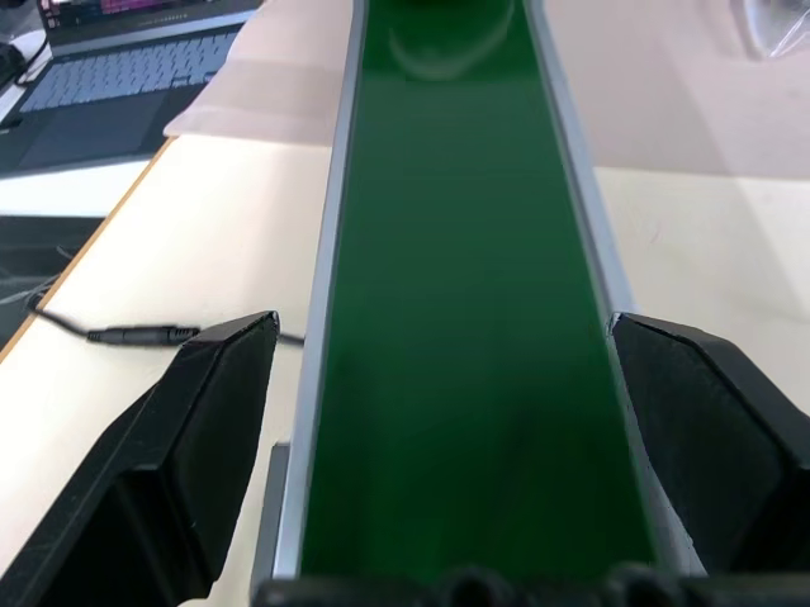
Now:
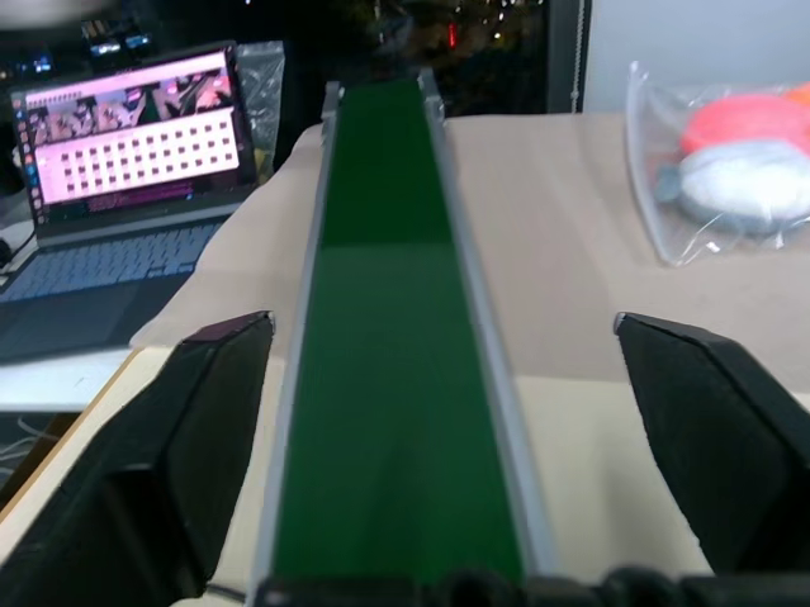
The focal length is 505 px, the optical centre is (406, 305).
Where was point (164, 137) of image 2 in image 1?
out of view
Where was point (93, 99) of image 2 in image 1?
out of view
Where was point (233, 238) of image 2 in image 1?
[265, 31]
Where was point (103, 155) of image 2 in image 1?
out of view
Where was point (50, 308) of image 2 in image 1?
[75, 117]
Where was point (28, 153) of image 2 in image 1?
out of view
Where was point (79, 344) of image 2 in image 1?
[109, 151]
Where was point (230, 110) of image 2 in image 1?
out of view
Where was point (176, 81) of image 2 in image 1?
out of view
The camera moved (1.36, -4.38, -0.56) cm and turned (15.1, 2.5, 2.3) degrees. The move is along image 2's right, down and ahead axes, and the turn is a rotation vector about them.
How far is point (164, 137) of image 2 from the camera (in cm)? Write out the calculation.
Same point in image 1: out of view, so can't triangulate
Depth ≈ 62.1 cm
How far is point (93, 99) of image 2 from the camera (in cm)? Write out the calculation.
Same point in image 1: out of view, so can't triangulate
Depth ≈ 62.4 cm
